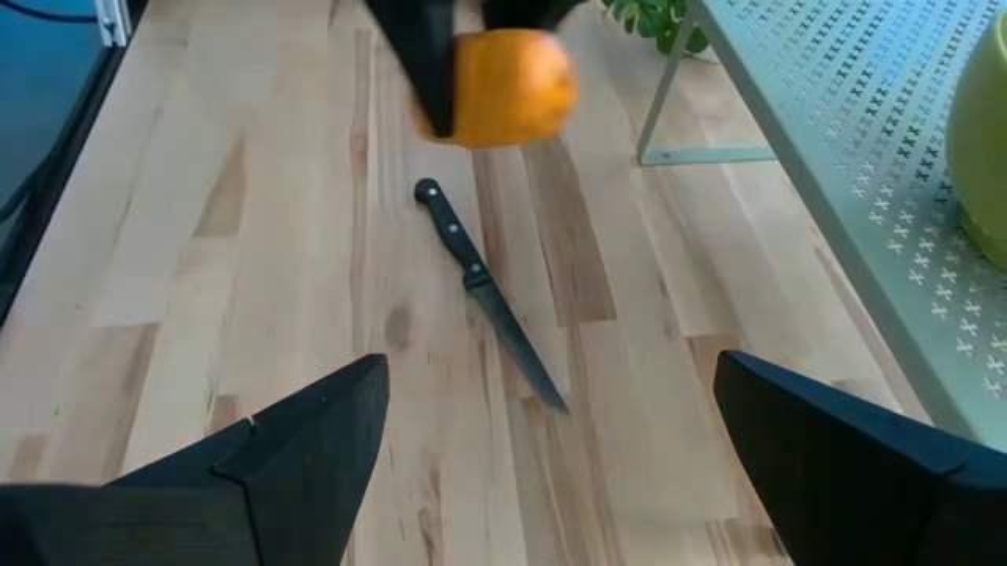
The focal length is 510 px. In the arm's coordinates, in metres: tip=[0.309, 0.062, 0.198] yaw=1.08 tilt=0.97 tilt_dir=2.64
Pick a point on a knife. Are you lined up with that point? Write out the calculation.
Knife: pixel (501, 318)
Spot straight below the gripper: (526, 536)
Offset right in the image ≈ -0.017 m
Offset up in the image ≈ 0.135 m
Image right, in the arm's axes = (cos(yaw), sin(yaw)) = (cos(1.08), sin(1.08)) = (0.471, 0.882)
Image up, in the arm's axes = (-sin(yaw), cos(yaw)) = (-0.882, 0.471)
Move = offset right × image right + offset up × image up = -0.017 × (0.471, 0.882) + 0.135 × (-0.882, 0.471) = (-0.127, 0.049) m
New position = tip + move = (0.309, 0.062) + (-0.127, 0.049) = (0.182, 0.111) m
Distance to move = √((-0.127)² + 0.049²) = 0.136 m
Lined up (within 0.02 m)? 0.136 ≥ 0.02, so no
